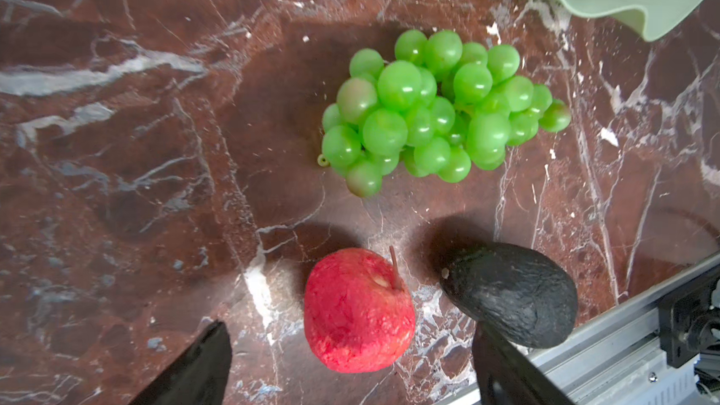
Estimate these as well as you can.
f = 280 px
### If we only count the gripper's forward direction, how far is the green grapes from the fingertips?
70 millimetres

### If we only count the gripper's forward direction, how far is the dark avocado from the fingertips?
50 millimetres

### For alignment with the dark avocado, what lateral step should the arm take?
92 millimetres to the right

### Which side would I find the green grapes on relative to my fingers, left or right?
right

